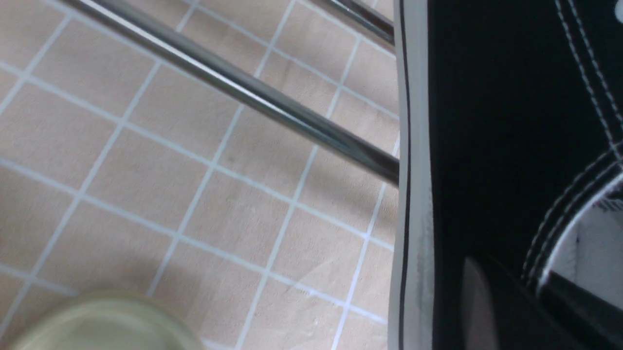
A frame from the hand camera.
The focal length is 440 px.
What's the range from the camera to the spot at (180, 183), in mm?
227 millimeters

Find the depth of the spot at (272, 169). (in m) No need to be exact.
0.25 meters

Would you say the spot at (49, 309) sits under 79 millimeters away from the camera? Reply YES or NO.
NO

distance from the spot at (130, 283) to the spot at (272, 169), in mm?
91 millimeters

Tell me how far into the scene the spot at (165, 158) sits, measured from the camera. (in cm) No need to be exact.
23 centimeters

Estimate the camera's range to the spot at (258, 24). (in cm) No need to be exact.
27 centimeters

